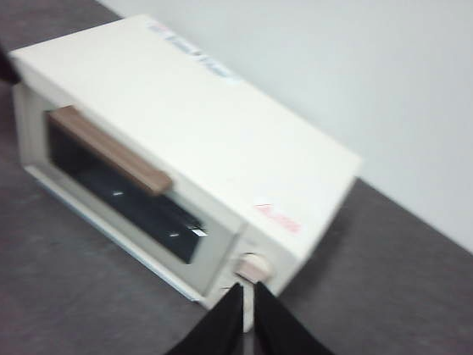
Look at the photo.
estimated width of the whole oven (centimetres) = 35.7
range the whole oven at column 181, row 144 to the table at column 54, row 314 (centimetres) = 24.5
